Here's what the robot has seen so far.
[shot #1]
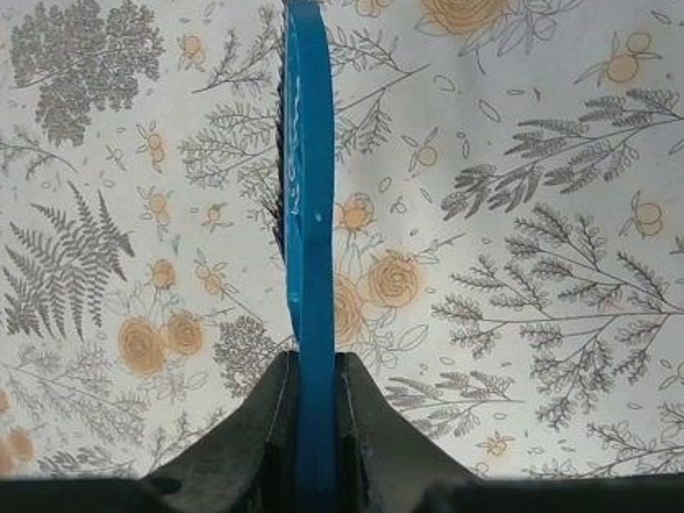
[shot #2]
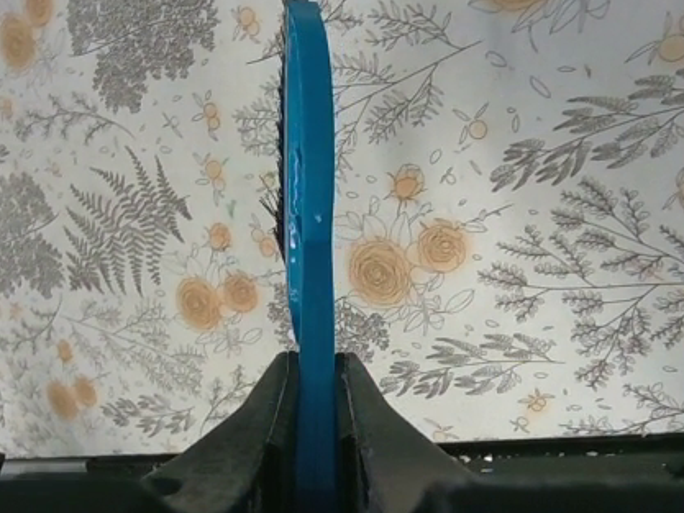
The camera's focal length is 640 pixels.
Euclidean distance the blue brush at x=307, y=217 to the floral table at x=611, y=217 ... 200mm
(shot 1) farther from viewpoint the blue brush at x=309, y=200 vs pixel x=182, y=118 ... pixel x=182, y=118
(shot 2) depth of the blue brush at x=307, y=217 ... 154mm
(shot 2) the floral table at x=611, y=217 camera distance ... 303mm
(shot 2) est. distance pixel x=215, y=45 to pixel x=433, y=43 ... 138mm
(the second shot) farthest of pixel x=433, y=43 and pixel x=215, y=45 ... pixel x=215, y=45
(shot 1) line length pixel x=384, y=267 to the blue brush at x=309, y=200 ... 180mm
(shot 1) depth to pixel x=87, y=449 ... 463mm
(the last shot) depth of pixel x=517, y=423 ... 352mm
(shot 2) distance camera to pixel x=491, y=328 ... 345mm
